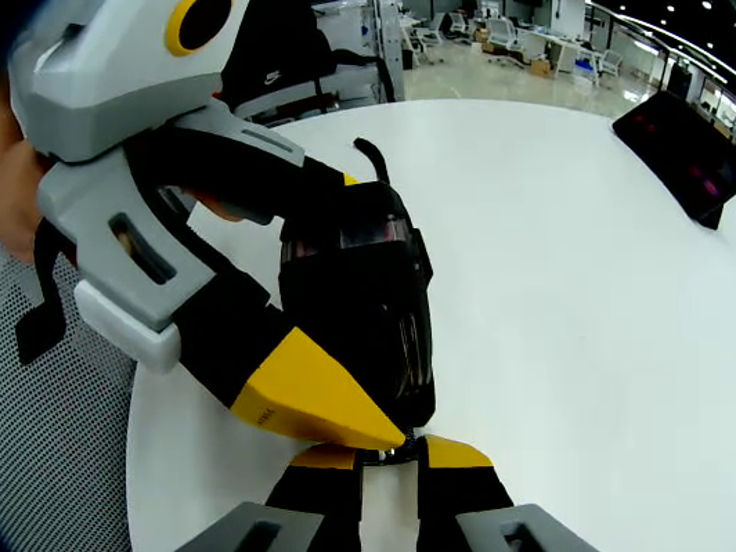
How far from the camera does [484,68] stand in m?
2.666

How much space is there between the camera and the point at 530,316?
14.7 centimetres

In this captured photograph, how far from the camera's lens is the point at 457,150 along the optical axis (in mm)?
268

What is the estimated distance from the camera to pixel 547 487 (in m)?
0.091

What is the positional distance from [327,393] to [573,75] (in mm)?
4795

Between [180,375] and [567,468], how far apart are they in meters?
0.235

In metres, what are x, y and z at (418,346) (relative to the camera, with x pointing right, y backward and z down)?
(0.016, -0.092, 0.023)

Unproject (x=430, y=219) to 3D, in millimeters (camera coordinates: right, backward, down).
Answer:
(46, -209, -42)

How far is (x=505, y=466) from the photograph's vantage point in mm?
104

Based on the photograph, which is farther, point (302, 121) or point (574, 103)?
point (574, 103)

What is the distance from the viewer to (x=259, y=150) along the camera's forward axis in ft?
0.375

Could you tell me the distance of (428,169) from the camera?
0.825 ft

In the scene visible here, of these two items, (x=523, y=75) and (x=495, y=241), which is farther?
(x=523, y=75)

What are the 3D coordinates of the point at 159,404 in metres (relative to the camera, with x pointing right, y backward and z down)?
(-0.145, -0.149, 0.084)

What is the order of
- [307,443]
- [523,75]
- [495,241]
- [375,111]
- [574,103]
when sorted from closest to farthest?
[307,443] < [495,241] < [375,111] < [574,103] < [523,75]

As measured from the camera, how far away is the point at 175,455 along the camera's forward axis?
4.96 inches

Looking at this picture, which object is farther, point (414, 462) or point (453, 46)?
point (453, 46)

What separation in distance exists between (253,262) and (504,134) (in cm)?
29.5

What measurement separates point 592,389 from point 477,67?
3.879m

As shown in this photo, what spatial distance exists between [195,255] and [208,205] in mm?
77

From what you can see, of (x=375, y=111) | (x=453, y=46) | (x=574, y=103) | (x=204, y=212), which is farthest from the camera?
(x=453, y=46)

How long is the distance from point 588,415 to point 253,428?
0.179 m

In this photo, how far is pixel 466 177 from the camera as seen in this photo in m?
0.236
